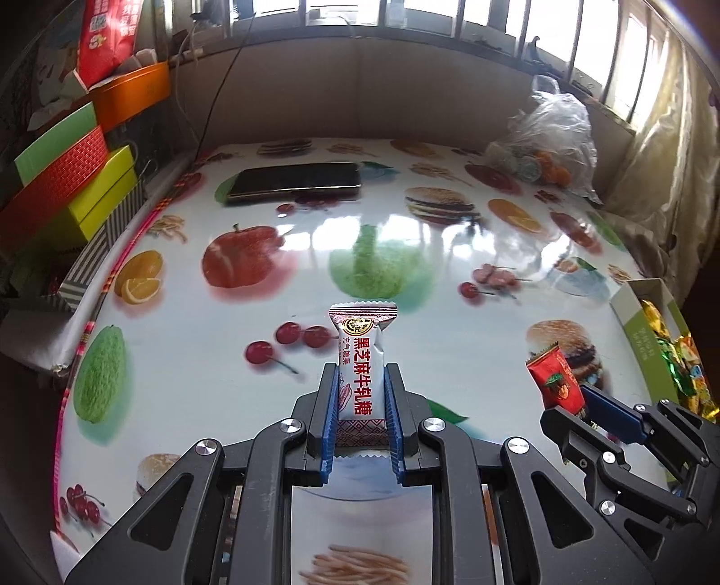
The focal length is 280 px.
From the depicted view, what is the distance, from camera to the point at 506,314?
0.209 metres

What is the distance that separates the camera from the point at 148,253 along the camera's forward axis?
23.4 cm

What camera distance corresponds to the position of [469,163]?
0.396m

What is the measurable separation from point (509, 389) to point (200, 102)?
1.977 feet

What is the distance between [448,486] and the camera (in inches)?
2.11

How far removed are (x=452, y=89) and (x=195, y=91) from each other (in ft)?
1.537

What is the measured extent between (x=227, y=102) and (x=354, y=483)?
0.562m

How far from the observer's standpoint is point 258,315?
198 millimetres

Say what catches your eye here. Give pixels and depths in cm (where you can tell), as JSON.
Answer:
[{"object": "printed table", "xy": [315, 252], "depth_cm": 24.1}, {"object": "red packet", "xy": [556, 380], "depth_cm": 11.8}, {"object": "black phone", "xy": [294, 182], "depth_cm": 30.1}, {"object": "orange tub", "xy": [135, 94]}]

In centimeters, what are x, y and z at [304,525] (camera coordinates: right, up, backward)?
(-3.0, -12.5, -11.5)

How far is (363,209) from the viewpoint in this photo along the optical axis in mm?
285

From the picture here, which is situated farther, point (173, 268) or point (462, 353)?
point (173, 268)

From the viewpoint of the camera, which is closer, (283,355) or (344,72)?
(283,355)

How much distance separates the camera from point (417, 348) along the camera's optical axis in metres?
0.188

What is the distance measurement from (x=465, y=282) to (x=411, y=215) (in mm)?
100

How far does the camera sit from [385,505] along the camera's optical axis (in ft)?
0.411

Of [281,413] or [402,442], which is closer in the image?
[402,442]

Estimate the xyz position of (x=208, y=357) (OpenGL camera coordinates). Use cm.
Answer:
(-10.6, -3.9, -17.4)
